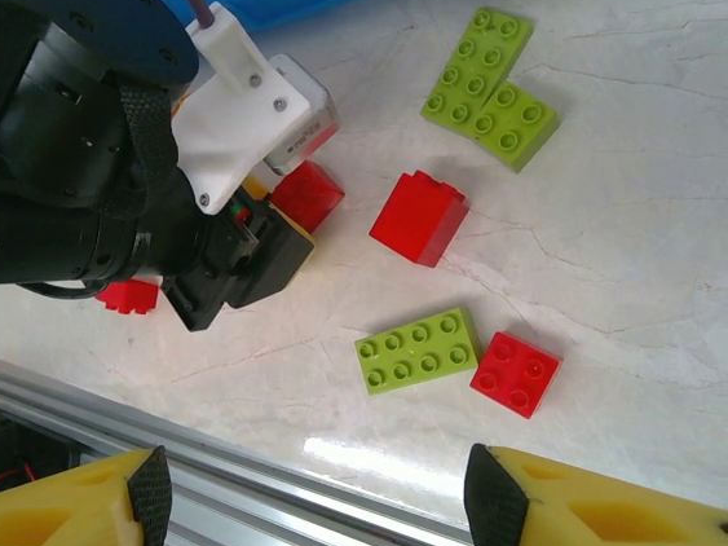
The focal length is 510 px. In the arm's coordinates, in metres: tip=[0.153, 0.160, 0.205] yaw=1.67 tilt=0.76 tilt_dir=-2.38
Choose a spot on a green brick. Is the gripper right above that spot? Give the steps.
Green brick: pixel (418, 349)
Where the gripper would land: (503, 390)
Error right in the image ≈ -0.043 m
Error up in the image ≈ 0.020 m
Image right, in the arm's axes = (cos(yaw), sin(yaw)) = (cos(1.67), sin(1.67)) = (-0.099, 0.995)
Image up, in the arm's axes = (-sin(yaw), cos(yaw)) = (-0.995, -0.099)
Move = error right × image right + error up × image up = -0.043 × (-0.099, 0.995) + 0.020 × (-0.995, -0.099) = (-0.016, -0.045) m
Goal = tip + move = (0.153, 0.160) + (-0.016, -0.045) = (0.137, 0.115) m
Length of the move = √((-0.016)² + (-0.045)²) = 0.048 m
Lined up (within 0.02 m)? 0.048 ≥ 0.02, so no
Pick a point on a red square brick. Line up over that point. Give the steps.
Red square brick: pixel (516, 371)
Where the gripper would land: (503, 390)
Error right in the image ≈ 0.006 m
Error up in the image ≈ 0.008 m
Image right, in the arm's axes = (cos(yaw), sin(yaw)) = (cos(1.67), sin(1.67)) = (-0.099, 0.995)
Image up, in the arm's axes = (-sin(yaw), cos(yaw)) = (-0.995, -0.099)
Move = error right × image right + error up × image up = 0.006 × (-0.099, 0.995) + 0.008 × (-0.995, -0.099) = (-0.009, 0.005) m
Goal = tip + move = (0.153, 0.160) + (-0.009, 0.005) = (0.144, 0.165) m
Length of the move = √((-0.009)² + 0.005²) = 0.010 m
Lined up already (within 0.02 m)? 0.010 < 0.02, so yes
